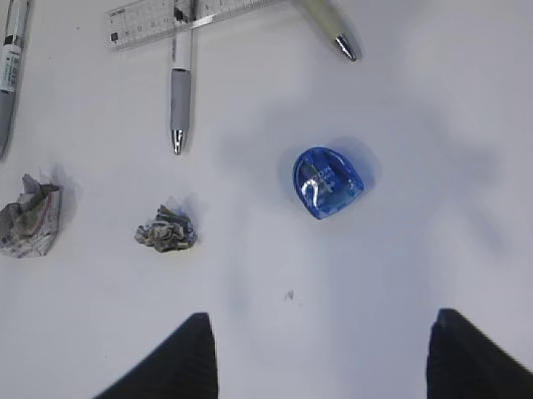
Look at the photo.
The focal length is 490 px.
The Euclidean distance from the gripper fingertips to the blue pencil sharpener is one hundred seventy-eight millimetres.
